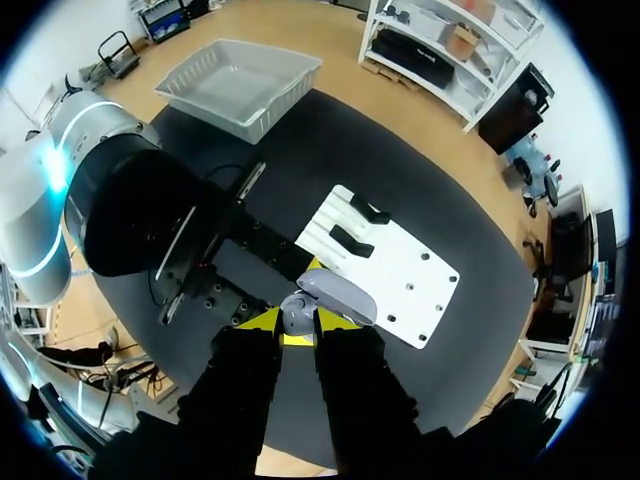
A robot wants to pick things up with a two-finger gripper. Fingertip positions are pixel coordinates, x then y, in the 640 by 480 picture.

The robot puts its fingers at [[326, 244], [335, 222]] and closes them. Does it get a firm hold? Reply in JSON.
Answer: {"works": true}

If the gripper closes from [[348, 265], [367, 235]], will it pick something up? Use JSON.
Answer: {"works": true}

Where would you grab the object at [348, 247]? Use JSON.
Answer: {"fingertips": [[340, 255], [355, 232]]}

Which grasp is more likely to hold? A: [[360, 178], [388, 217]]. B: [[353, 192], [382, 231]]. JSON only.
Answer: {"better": "B", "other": "slips"}

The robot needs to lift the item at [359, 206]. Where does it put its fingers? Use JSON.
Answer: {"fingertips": [[360, 224], [372, 203]]}

